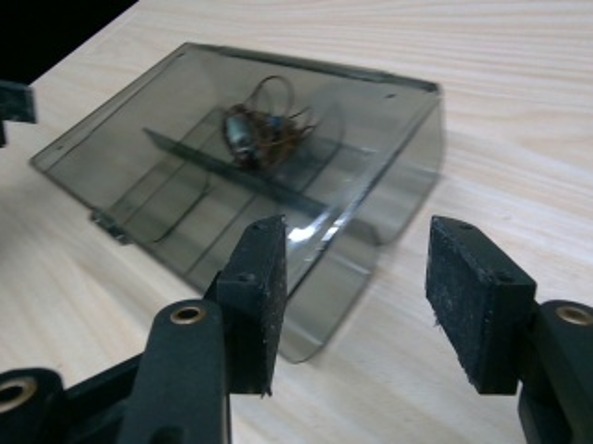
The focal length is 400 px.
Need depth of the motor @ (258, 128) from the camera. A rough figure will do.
21 cm
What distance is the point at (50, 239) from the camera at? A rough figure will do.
28 cm
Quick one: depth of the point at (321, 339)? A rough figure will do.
16 cm
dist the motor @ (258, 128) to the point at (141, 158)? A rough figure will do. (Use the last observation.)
11 cm
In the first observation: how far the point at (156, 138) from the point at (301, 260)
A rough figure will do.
17 cm
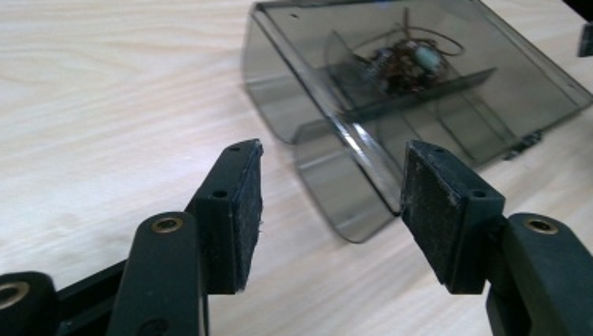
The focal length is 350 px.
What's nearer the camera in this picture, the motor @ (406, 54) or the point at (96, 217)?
the point at (96, 217)
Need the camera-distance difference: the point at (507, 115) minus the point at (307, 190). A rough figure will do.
7 cm
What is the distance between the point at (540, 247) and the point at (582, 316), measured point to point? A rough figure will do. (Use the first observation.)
11 cm
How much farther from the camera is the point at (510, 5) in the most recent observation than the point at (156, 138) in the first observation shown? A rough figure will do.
13 cm
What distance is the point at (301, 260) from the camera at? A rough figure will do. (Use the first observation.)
14 cm
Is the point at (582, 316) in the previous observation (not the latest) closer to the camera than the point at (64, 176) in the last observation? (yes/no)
yes
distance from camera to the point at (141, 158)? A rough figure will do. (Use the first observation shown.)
27 cm
